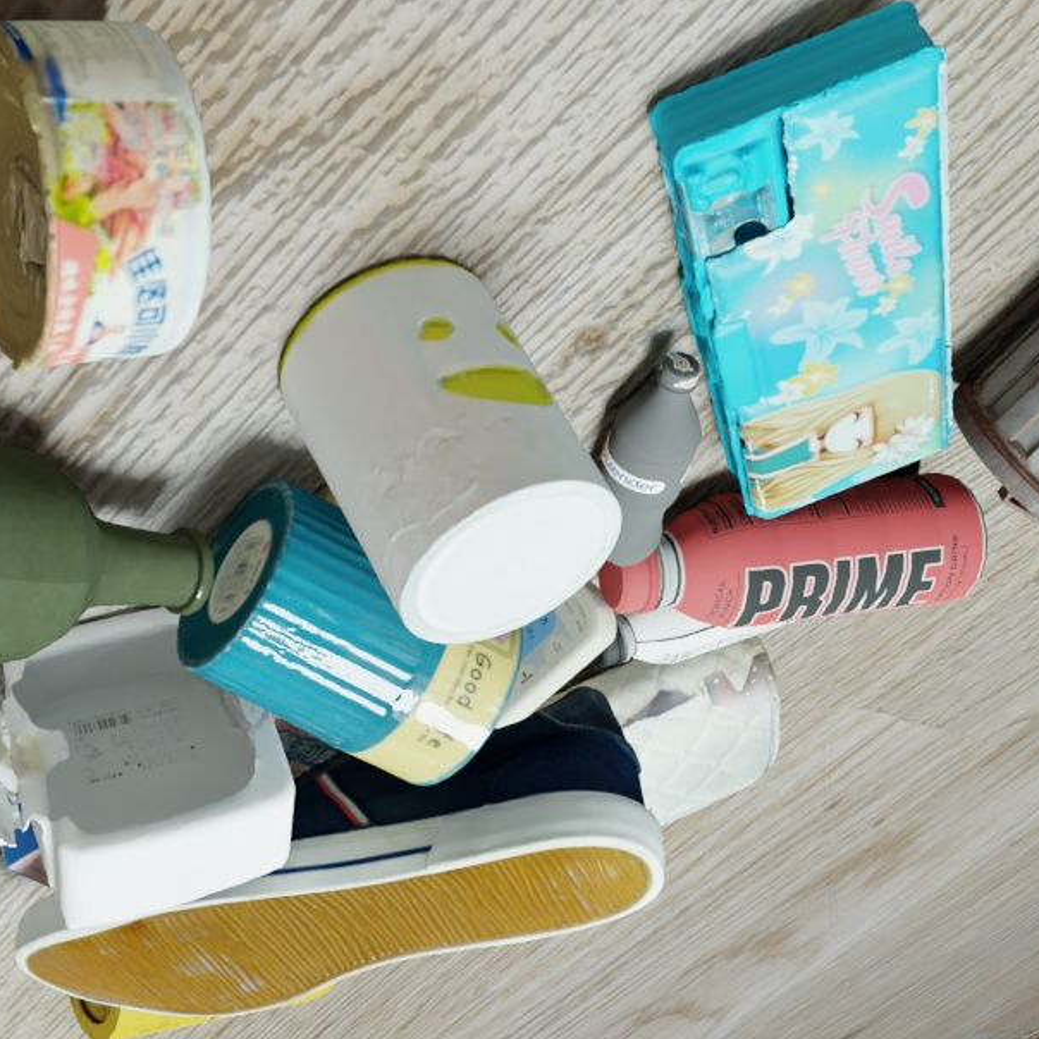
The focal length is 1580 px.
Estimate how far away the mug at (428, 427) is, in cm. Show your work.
Edge pixels: (348, 276), (542, 616)
True size: about 13.3 cm
Size in pixels = sqrt((542 - 348)^2 + (616 - 276)^2) = 391 px
Depth = focal length * true size / size in pixels = 1580 * 13.3 / 391 = 53.7 cm
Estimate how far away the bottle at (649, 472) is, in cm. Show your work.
Edge pixels: (694, 354), (609, 561)
True size: about 9.3 cm
Size in pixels = sqrt((694 - 609)^2 + (561 - 354)^2) = 224 px
Depth = focal length * true size / size in pixels = 1580 * 9.3 / 224 = 65.6 cm
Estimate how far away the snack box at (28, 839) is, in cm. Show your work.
Edge pixels: (6, 867), (315, 739)
True size: about 15.3 cm
Size in pixels = sqrt((315 - 6)^2 + (867 - 739)^2) = 334 px
Depth = focal length * true size / size in pixels = 1580 * 15.3 / 334 = 72.4 cm
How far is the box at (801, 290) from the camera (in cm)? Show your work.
Edge pixels: (788, 46), (873, 476)
True size: about 16.5 cm
Size in pixels = sqrt((873 - 788)^2 + (476 - 46)^2) = 438 px
Depth = focal length * true size / size in pixels = 1580 * 16.5 / 438 = 59.5 cm
